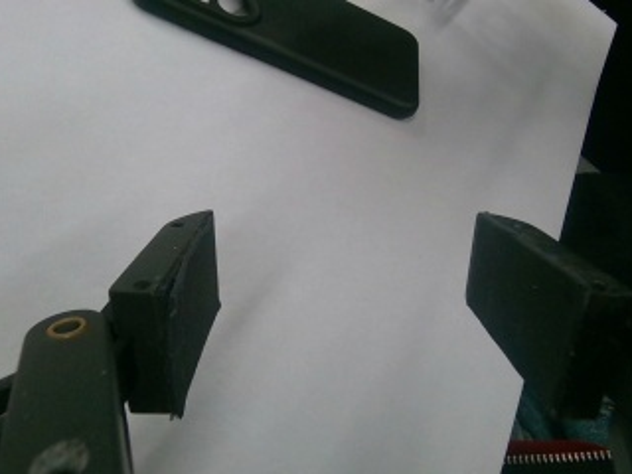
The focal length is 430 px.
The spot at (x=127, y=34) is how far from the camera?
19.8 cm

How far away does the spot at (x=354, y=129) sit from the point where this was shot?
22.9 cm

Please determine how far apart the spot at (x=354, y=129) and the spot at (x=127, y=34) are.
12.0 cm

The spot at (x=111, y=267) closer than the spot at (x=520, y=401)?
yes

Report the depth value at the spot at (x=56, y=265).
14.0 cm

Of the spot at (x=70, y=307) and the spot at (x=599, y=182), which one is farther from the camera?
the spot at (x=599, y=182)

